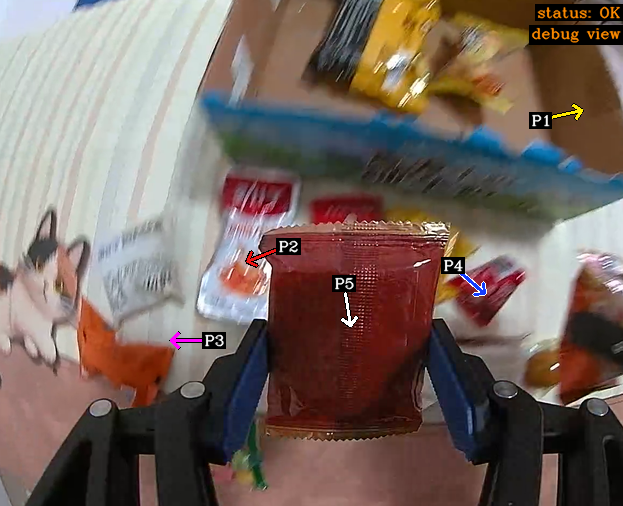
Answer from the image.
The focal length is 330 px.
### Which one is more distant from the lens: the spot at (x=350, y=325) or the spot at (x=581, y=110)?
spot at (x=581, y=110)

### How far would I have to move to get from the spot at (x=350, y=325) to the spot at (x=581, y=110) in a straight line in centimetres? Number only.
33.0

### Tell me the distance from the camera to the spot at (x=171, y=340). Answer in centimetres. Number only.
26.4

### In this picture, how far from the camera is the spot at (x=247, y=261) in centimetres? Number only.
26.8

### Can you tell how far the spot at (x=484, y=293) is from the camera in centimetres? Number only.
25.8

